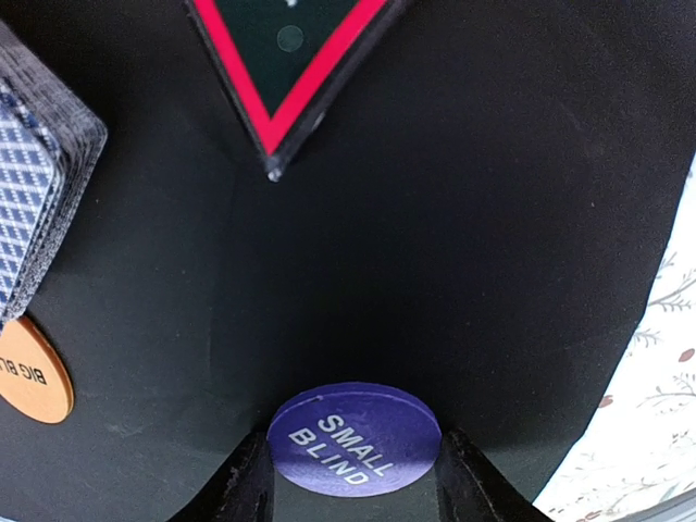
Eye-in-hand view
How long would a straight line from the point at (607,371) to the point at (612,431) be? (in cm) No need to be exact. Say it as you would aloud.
four centimetres
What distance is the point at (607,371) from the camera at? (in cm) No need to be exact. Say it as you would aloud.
eight centimetres
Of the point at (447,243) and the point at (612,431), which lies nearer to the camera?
the point at (447,243)
